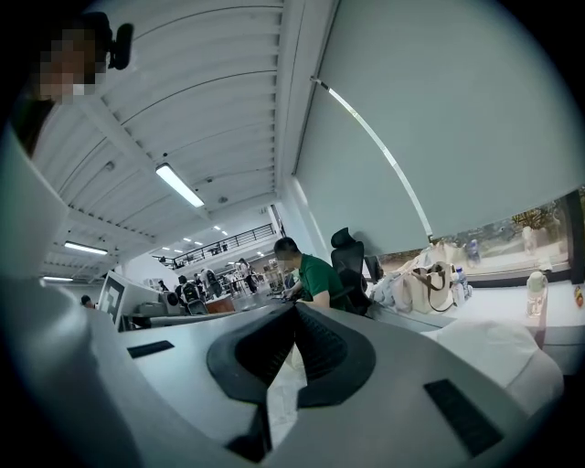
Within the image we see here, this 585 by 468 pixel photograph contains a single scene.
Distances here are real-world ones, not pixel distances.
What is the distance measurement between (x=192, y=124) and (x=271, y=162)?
1.56 meters

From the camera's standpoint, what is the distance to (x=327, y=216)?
1968mm

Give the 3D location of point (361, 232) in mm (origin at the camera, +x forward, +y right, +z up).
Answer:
(1364, 696, 35)

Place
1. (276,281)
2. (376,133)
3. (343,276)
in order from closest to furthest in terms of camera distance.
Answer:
1. (376,133)
2. (343,276)
3. (276,281)

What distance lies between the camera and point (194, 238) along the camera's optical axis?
3736 mm

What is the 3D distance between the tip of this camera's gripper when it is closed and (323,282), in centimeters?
88.9

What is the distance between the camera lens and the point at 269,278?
13.306ft

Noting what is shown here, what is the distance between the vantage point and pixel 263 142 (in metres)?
2.00

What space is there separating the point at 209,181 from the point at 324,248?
2.50m

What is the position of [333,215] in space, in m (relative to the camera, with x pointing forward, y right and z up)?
(1.807, 0.512, 0.278)

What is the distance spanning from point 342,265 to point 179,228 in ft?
13.18

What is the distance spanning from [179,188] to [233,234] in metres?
2.39

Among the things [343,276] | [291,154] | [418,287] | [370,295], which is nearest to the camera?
[418,287]

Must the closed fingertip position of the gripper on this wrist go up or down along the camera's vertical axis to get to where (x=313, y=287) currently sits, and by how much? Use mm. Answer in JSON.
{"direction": "down", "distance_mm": 308}

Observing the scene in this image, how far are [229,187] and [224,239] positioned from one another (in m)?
1.86

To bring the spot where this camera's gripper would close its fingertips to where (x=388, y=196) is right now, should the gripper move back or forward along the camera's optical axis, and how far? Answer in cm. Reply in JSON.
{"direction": "forward", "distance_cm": 79.9}

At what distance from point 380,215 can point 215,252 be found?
4.47 m

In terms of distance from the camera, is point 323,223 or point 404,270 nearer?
point 404,270

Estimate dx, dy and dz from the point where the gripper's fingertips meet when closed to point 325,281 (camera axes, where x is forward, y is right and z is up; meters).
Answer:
(0.841, 0.226, -0.270)

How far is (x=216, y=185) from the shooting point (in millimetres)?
2476

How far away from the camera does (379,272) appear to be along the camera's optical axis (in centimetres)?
138.0

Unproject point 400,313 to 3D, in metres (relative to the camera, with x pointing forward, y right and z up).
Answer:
(0.816, 0.804, -0.588)

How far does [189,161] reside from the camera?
1.66 m

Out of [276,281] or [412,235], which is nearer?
[412,235]

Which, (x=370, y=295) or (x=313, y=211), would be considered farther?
(x=313, y=211)

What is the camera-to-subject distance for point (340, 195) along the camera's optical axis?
1490 millimetres

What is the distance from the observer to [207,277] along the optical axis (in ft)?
11.94
